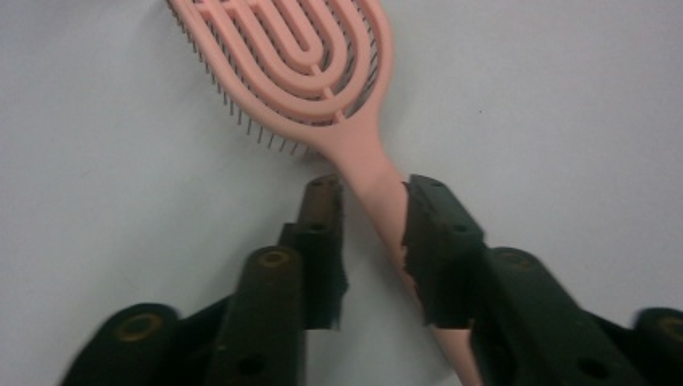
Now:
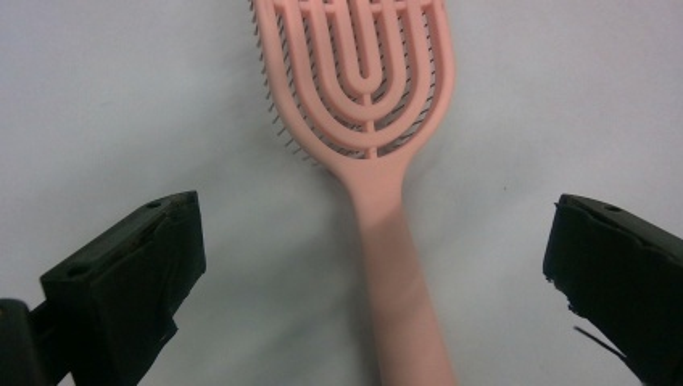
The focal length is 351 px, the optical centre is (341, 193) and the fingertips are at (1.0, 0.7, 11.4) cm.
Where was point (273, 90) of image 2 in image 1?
[226, 90]
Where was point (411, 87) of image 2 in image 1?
[354, 50]
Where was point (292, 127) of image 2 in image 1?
[257, 116]
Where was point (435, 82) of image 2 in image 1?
[374, 37]
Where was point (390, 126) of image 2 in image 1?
[346, 87]
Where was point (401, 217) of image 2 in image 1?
[391, 166]
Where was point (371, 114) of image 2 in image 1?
[324, 81]
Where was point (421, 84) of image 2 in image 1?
[361, 41]
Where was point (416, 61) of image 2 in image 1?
[350, 25]
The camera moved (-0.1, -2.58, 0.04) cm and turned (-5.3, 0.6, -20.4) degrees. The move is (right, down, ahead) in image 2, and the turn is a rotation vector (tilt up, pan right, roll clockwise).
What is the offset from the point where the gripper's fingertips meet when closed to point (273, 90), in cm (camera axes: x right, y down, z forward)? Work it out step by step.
Match in image 1: (226, 90)
Lens distortion: small
Corrected for the turn = (226, 90) rotated by (5.3, -0.6, 20.4) degrees = (268, 18)
Parallax in y = 18 - 90 = -72 px
Pixels from centre = 18 - 193 = -175 px
Depth = (focal length · move down - pixels from centre · move ahead) / parallax = (351 · (-2.58) - (-175) · 0.04) / (-72) = (-905.58 - (-7)) / (-72) = -898.58 / (-72) = 12.5 cm
Right of the camera = (x - centre x) · depth / focal length = (273 - 341) · 12.5 / 351 = -2.4 cm
Down from the camera = (y - centre y) · depth / focal length = (90 - 193) · 12.5 / 351 = -3.7 cm
Offset = (right, down, depth) - fingertips = (-2.4, -3.7, 12.5) - (1.0, 0.7, 11.4) = (-3.4, -4.4, 1.1) cm
Would closing now pinch that exact spot? no
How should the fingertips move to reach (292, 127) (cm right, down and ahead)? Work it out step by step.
Match in image 1: (257, 116)
Lens distortion: small
Corrected for the turn = (257, 116) rotated by (5.3, -0.6, 20.4) degrees = (290, 55)
Parallax in y = 55 - 127 = -72 px
Pixels from centre = 55 - 193 = -138 px
Depth = (focal length · move down - pixels from centre · move ahead) / parallax = (351 · (-2.58) - (-138) · 0.04) / (-72) = (-905.58 - (-5.52)) / (-72) = -900.06 / (-72) = 12.5 cm
Right of the camera = (x - centre x) · depth / focal length = (292 - 341) · 12.5 / 351 = -1.7 cm
Down from the camera = (y - centre y) · depth / focal length = (127 - 193) · 12.5 / 351 = -2.4 cm
Offset = (right, down, depth) - fingertips = (-1.7, -2.4, 12.5) - (1.0, 0.7, 11.4) = (-2.7, -3.1, 1.1) cm
Would closing now pinch that exact spot? no
